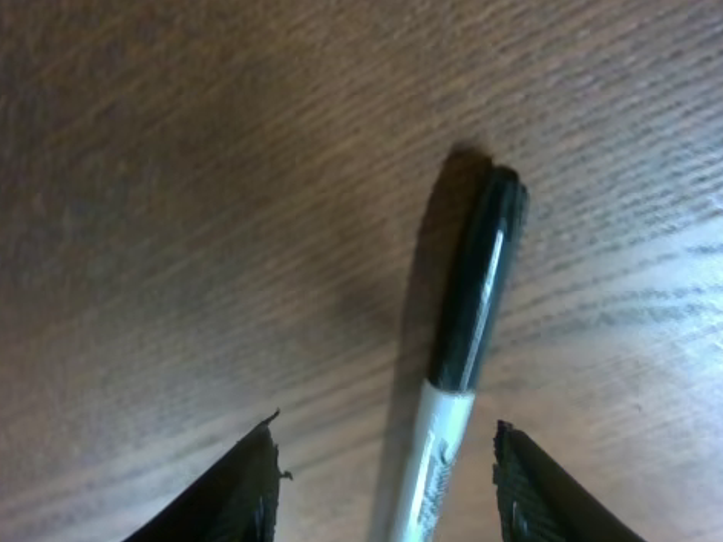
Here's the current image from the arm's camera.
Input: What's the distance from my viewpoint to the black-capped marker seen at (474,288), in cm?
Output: roughly 11.1 cm
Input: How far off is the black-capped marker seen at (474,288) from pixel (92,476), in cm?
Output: roughly 12.7 cm
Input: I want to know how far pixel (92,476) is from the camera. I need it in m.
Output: roughly 0.152 m
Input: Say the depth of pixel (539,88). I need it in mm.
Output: roughly 99 mm
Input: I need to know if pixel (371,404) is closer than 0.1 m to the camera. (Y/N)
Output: N
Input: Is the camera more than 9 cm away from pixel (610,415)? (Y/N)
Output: Y
